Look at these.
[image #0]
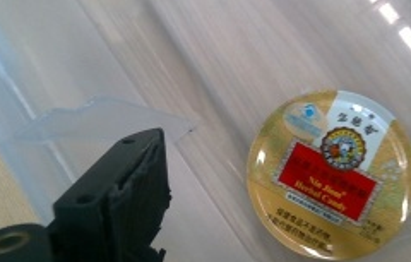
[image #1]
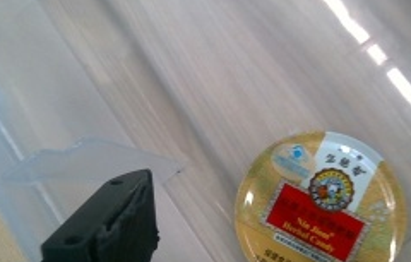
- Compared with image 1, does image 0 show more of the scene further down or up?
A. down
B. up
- A
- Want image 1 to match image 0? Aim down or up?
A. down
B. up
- A
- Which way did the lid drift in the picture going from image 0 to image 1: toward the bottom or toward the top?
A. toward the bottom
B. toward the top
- A
